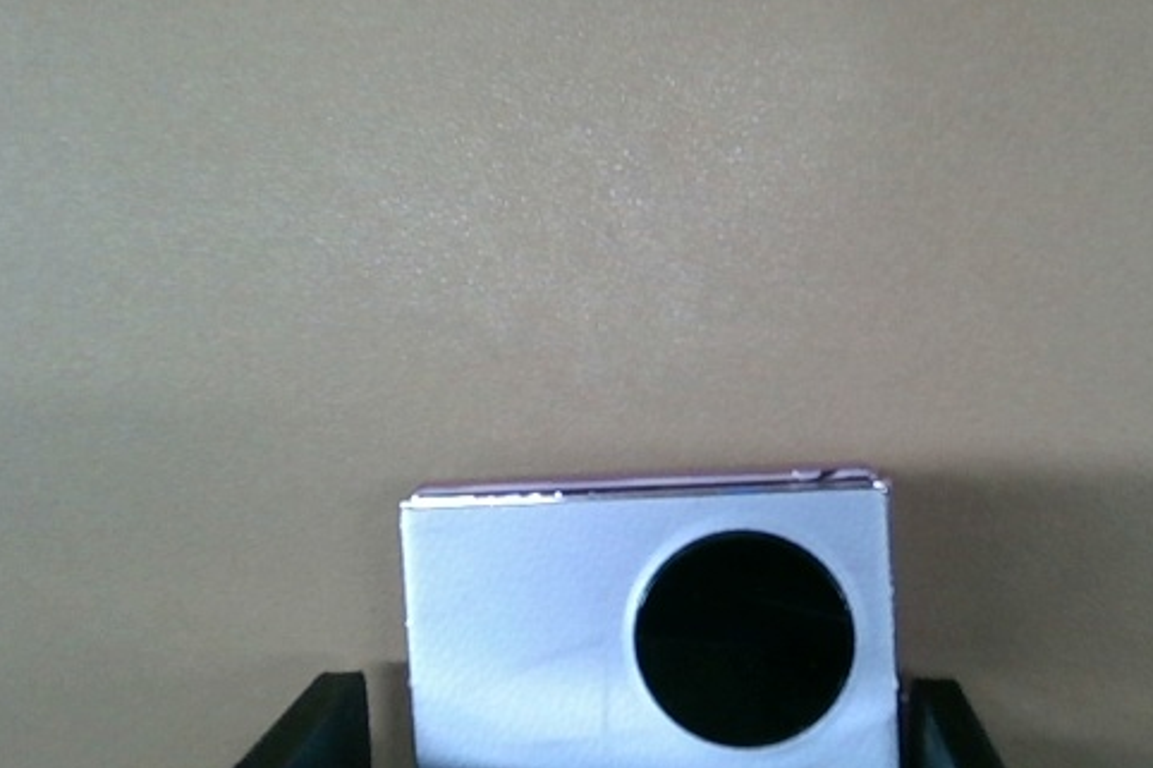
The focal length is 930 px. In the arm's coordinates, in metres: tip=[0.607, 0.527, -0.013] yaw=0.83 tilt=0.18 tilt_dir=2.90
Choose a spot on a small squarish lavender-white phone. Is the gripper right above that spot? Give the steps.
Small squarish lavender-white phone: at (525, 711)
Spot straight below the gripper: (648, 702)
Error right in the image: about -0.014 m
Error up in the image: about 0.009 m
Image right, in the arm's axes = (cos(yaw), sin(yaw)) = (cos(0.83), sin(0.83)) = (0.675, 0.738)
Image up, in the arm's axes = (-sin(yaw), cos(yaw)) = (-0.738, 0.675)
Move = error right * image right + error up * image up = -0.014 * (0.675, 0.738) + 0.009 * (-0.738, 0.675) = (-0.016, -0.004) m
Goal = tip + move = (0.607, 0.527) + (-0.016, -0.004) = (0.591, 0.523) m
Length of the move = sqrt((-0.016)^2 + (-0.004)^2) = 0.016 m
Lined up (within 0.02 m)? 0.016 < 0.02, so yes
